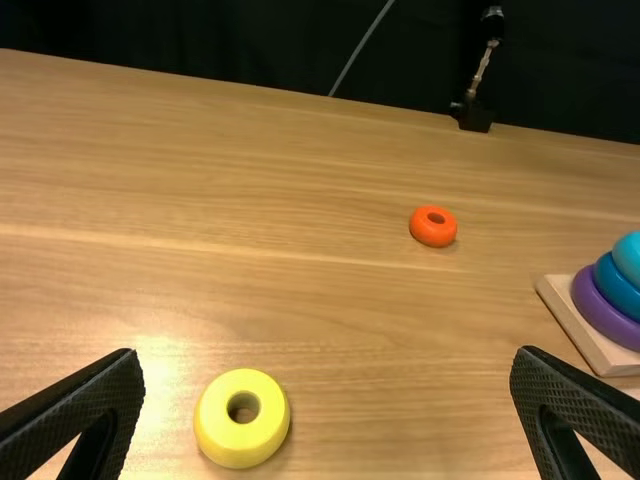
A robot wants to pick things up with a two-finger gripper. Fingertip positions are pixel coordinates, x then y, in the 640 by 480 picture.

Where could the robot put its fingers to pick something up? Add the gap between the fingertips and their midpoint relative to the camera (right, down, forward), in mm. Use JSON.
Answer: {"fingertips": [[398, 218], [464, 245]], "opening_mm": 64, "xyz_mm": [99, -6, 362]}

